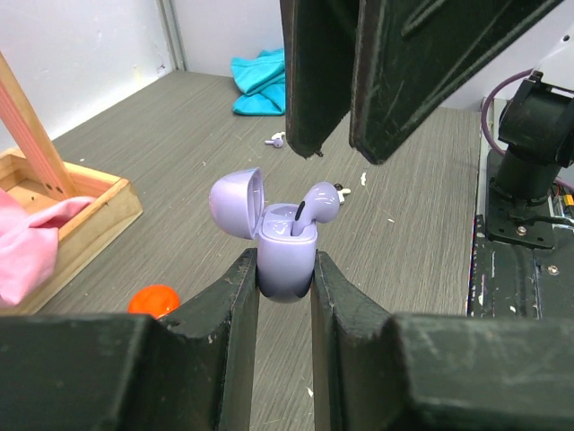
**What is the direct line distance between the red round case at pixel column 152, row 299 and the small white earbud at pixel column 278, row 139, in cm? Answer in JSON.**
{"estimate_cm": 34.1}

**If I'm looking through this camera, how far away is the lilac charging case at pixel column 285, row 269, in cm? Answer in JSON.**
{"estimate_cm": 11.4}

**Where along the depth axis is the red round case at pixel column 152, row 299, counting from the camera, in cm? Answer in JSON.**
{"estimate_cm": 34.3}

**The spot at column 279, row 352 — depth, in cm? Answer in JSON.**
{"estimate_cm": 31.9}

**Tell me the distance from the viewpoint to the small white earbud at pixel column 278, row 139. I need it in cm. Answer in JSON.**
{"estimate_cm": 58.5}

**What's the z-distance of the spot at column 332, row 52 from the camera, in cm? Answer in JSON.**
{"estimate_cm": 13.8}

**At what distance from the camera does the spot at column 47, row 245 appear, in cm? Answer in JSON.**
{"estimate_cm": 34.6}

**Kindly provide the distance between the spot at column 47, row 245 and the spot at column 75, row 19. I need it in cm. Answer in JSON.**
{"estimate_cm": 51.8}

